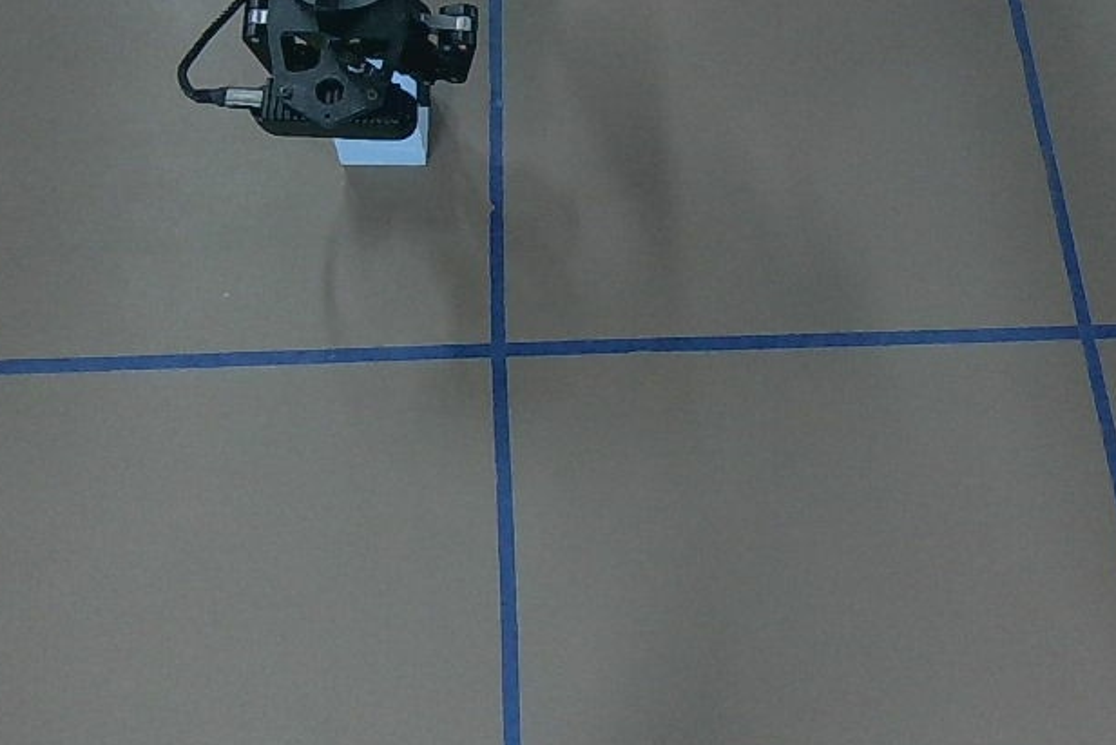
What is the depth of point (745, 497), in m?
0.80
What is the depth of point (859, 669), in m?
0.76
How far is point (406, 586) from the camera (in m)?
0.77
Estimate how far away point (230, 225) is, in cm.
86.4
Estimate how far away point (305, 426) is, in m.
0.81
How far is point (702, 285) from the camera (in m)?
0.86
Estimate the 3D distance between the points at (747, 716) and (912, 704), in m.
0.10
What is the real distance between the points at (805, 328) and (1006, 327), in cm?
13.9
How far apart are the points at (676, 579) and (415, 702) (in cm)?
17.3
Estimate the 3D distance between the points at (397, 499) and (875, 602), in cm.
30.6
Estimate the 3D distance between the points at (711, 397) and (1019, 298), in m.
0.23
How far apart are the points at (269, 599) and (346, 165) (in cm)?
29.3
